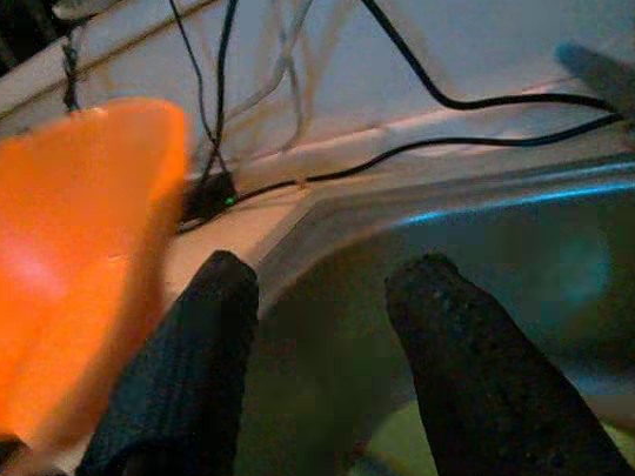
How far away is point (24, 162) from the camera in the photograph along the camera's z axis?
242mm

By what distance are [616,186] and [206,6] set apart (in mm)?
365

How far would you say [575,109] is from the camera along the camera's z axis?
0.349m

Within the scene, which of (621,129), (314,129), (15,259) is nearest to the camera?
(15,259)

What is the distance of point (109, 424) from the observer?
0.197 feet

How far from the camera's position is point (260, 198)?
1.661 feet

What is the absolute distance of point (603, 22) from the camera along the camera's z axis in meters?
0.319

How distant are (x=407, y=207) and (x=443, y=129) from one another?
0.087 m

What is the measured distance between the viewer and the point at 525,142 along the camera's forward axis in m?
0.369

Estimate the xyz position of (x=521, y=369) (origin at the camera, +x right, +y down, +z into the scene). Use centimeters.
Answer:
(2.8, 1.8, 6.6)

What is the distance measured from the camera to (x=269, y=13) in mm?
411

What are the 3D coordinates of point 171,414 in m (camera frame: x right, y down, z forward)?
(-0.019, 0.023, 0.059)

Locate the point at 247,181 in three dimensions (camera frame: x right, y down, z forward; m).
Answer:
(-0.079, -0.063, 0.525)

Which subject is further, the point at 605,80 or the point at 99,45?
the point at 99,45

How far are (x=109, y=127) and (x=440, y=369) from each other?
0.196m

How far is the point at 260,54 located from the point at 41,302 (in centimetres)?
29.2

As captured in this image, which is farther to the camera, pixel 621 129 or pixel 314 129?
pixel 314 129

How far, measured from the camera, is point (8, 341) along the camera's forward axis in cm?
23.5

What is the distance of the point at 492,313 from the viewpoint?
0.077 metres

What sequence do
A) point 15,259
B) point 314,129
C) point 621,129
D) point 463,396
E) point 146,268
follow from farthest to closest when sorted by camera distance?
point 314,129 > point 621,129 > point 15,259 > point 146,268 > point 463,396

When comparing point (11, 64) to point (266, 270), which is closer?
point (266, 270)

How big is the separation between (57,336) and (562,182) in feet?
1.037

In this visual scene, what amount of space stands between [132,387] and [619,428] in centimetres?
36.8
